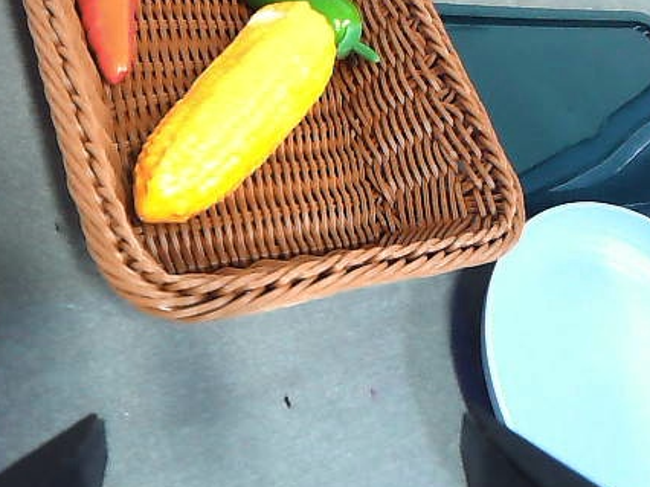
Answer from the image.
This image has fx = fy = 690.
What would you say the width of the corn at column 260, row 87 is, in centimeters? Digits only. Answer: 4.4
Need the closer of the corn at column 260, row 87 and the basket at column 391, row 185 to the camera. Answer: corn
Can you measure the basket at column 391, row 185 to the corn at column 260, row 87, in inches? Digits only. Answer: 3.6
